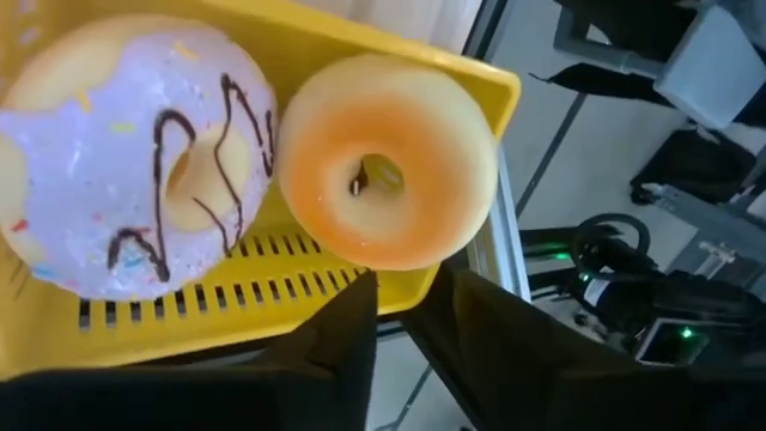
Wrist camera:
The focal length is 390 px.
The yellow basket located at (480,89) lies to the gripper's right.
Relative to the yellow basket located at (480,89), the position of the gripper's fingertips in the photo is lower.
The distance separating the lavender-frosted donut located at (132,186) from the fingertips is 8.0cm.
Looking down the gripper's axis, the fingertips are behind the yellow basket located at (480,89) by 5.2cm.
